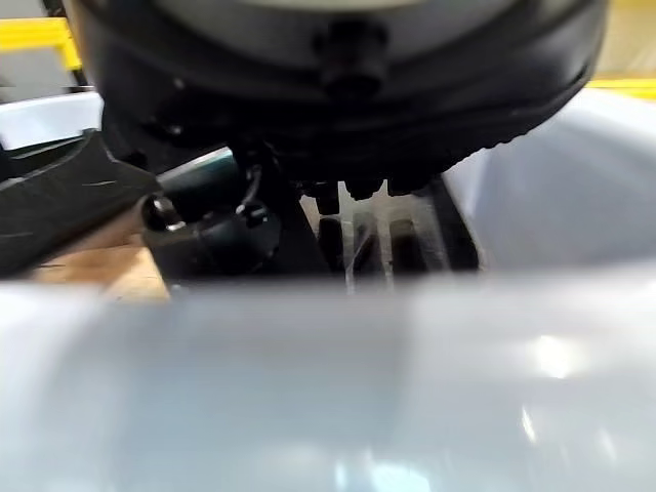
Looking at this photo, what's the depth of the point at (302,237)?
[A] 63 mm [B] 98 mm
A
How far into the scene is the point at (110,64), counting from the camera?
[A] 13 mm [B] 6 mm [C] 50 mm [D] 25 mm
C
Quick one: depth of the point at (507,297)?
[A] 426 mm [B] 91 mm [C] 923 mm [D] 197 mm
B
Measure the point at (110,64) to the point at (507,297), straight line.
[A] 152 mm [B] 216 mm [C] 107 mm [D] 76 mm
C
What distance is the point at (449,372) from the camera at?
[A] 16 mm [B] 34 mm [C] 72 mm [D] 7 mm
C
How far back from the lens is the point at (573,356)?
[A] 77 mm [B] 22 mm [C] 33 mm [D] 50 mm
A
